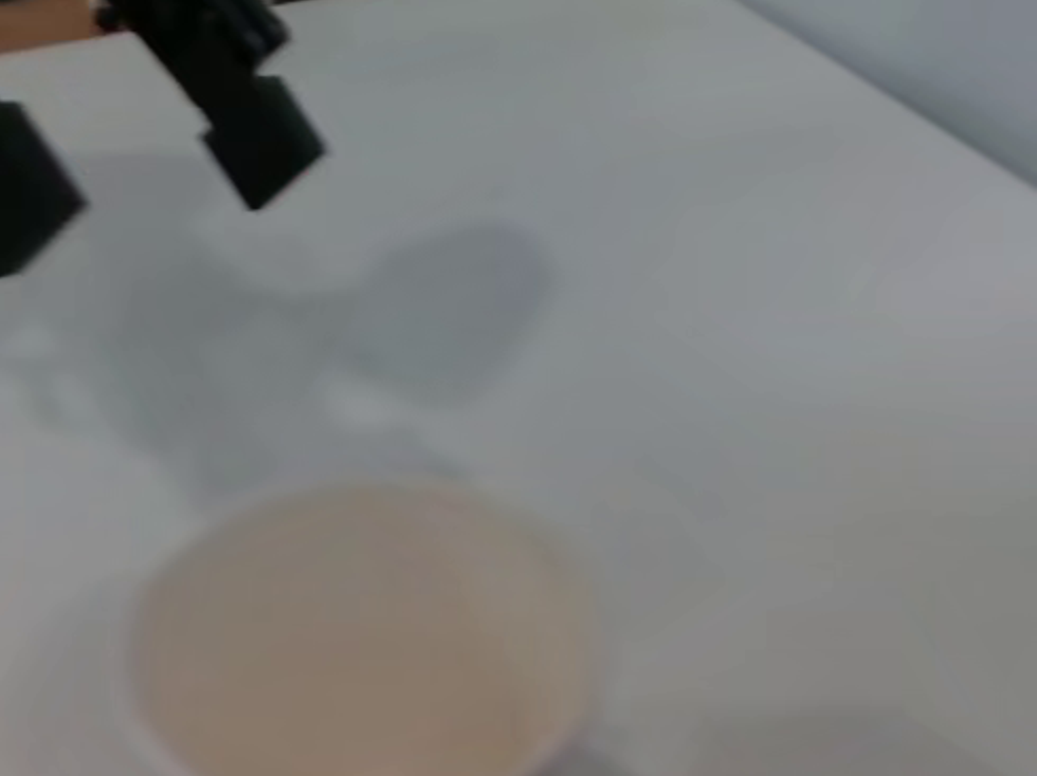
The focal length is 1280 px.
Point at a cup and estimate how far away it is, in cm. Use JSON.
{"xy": [352, 671], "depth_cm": 25.0}
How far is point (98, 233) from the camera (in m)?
0.47
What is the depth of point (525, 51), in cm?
58.6
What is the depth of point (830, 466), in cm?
35.3
